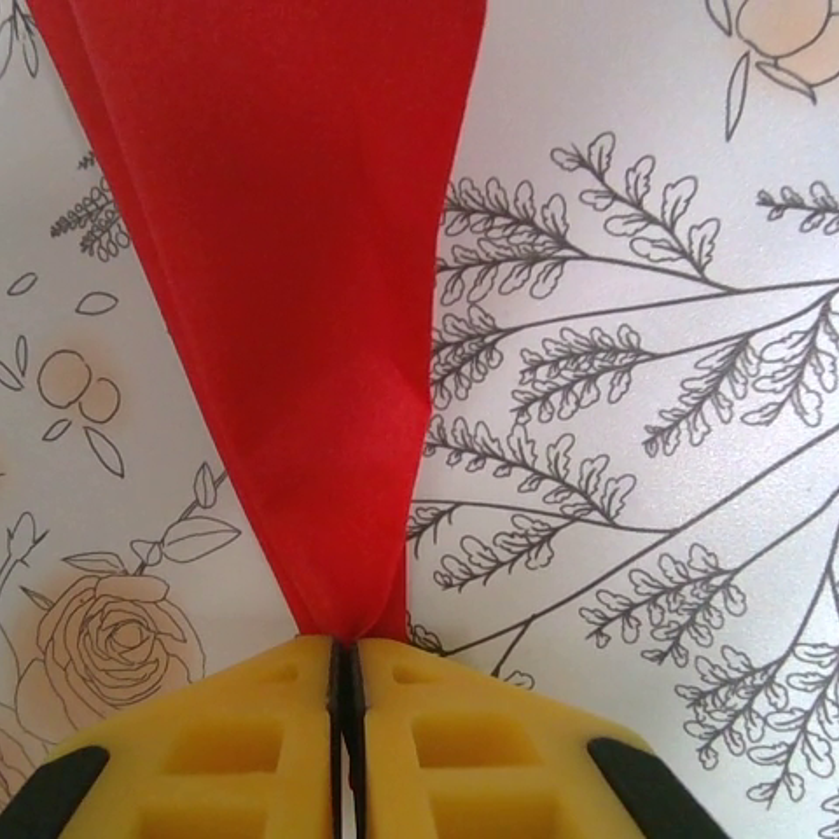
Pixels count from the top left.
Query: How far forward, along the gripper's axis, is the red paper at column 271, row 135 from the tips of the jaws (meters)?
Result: 0.025 m
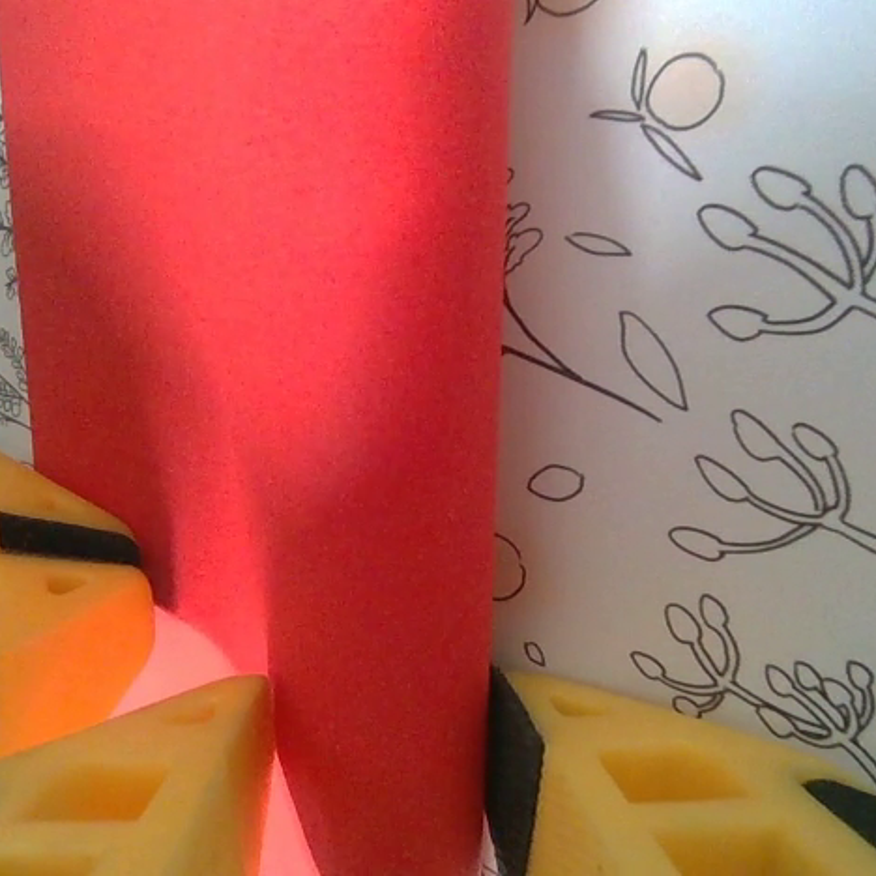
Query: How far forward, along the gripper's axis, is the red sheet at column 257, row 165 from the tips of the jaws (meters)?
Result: 0.023 m
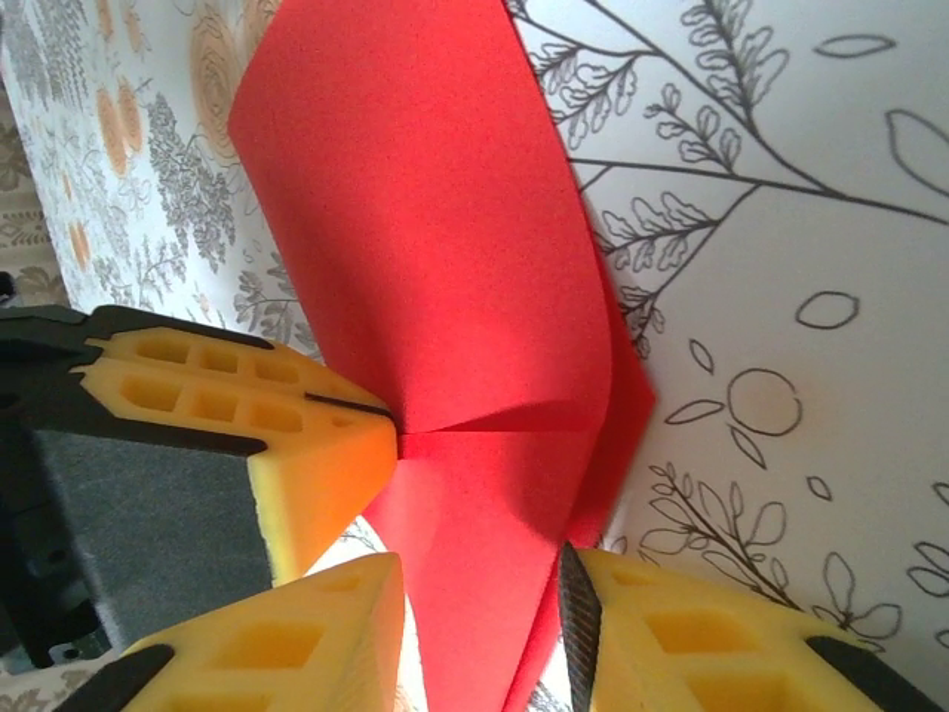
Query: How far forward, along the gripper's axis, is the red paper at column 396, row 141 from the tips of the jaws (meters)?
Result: 0.047 m
